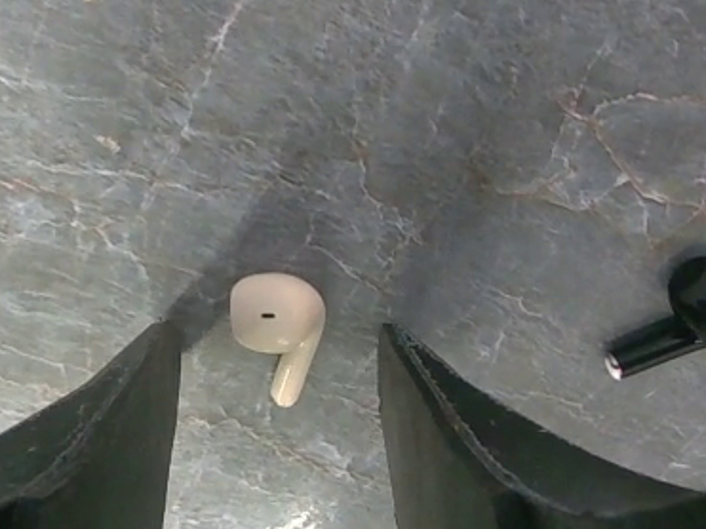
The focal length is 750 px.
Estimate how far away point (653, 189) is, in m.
0.137
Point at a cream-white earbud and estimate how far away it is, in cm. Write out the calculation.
Position in the image: (276, 305)
Opposite edges: (236, 339), (318, 339)
Apparent size = 318 - 236 = 82 px
Physical size ≈ 1.6 cm
Distance from the camera = focal length * physical size / apparent size = 750 * 1.6 / 82 = 14.6 cm
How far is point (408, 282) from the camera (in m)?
0.147
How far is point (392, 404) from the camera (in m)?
0.129
